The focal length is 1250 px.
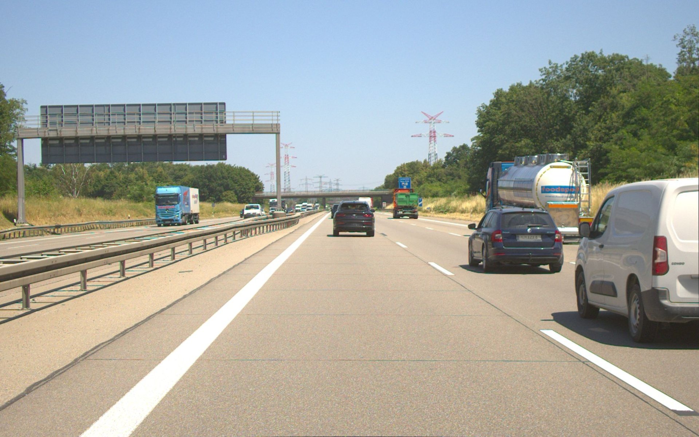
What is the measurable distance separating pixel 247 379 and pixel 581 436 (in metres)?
3.59

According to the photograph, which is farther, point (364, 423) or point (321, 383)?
point (321, 383)

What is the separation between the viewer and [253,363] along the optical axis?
468 inches

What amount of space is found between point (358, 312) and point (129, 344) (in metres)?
4.91

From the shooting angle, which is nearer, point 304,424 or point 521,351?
point 304,424

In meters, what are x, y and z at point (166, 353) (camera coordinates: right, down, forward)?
(-1.85, 1.42, 12.76)

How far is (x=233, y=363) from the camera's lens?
473 inches

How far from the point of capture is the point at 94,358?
12.4 meters

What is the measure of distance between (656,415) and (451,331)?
19.9 feet

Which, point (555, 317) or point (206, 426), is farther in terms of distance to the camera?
point (555, 317)

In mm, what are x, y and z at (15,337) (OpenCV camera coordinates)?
(-3819, 1405, 14340)

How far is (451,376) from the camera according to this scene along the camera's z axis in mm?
11183

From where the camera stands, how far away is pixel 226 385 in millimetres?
10605

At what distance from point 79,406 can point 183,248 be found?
959 inches

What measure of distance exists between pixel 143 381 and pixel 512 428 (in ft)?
11.8

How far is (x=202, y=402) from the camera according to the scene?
9.72 meters

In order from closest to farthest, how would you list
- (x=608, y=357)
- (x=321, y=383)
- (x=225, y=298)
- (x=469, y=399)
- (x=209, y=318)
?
(x=469, y=399)
(x=321, y=383)
(x=608, y=357)
(x=209, y=318)
(x=225, y=298)

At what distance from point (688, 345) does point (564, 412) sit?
3.19 m

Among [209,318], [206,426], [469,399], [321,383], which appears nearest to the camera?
[206,426]

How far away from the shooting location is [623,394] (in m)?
10.2

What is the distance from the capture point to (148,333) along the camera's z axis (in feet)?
48.2

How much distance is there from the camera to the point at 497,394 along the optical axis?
1011 centimetres

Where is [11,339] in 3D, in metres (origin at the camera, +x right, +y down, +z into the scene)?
(-3.82, 1.41, 14.18)
